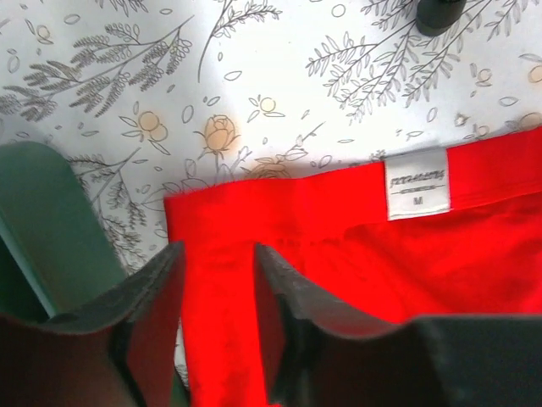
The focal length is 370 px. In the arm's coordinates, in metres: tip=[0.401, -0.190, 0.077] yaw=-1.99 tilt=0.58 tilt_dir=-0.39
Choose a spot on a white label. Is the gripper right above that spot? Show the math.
White label: at (417, 171)
Spot straight below the gripper: (221, 212)
Error right in the image ≈ 0.109 m
Error up in the image ≈ 0.023 m
Image right, in the arm's axes = (cos(yaw), sin(yaw)) = (cos(-1.99), sin(-1.99)) = (-0.407, -0.913)
Image up, in the arm's axes = (-sin(yaw), cos(yaw)) = (0.913, -0.407)
Move = error right · image right + error up · image up = 0.109 · (-0.407, -0.913) + 0.023 · (0.913, -0.407) = (-0.023, -0.109) m
New position = tip + move = (0.401, -0.190) + (-0.023, -0.109) = (0.378, -0.299) m
Length of the move = √((-0.023)² + (-0.109)²) = 0.111 m
Lined up (within 0.02 m)? 0.111 ≥ 0.02, so no
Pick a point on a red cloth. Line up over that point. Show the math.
Red cloth: at (484, 258)
Spot straight below the gripper: (221, 212)
Error right in the image ≈ 0.154 m
Error up in the image ≈ -0.027 m
Image right, in the arm's axes = (cos(yaw), sin(yaw)) = (cos(-1.99), sin(-1.99)) = (-0.407, -0.913)
Image up, in the arm's axes = (-sin(yaw), cos(yaw)) = (0.913, -0.407)
Move = error right · image right + error up · image up = 0.154 · (-0.407, -0.913) + (-0.027) · (0.913, -0.407) = (-0.087, -0.130) m
New position = tip + move = (0.401, -0.190) + (-0.087, -0.130) = (0.314, -0.320) m
Length of the move = √((-0.087)² + (-0.130)²) = 0.156 m
Lined up before moving (within 0.02 m)? 0.156 ≥ 0.02, so no
